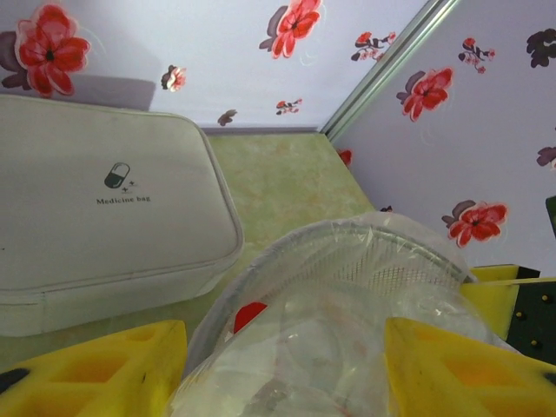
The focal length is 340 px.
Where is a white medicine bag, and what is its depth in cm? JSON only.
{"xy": [104, 216], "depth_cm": 33.3}
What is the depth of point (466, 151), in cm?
65.1
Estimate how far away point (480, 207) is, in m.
0.65
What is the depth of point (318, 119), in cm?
79.9
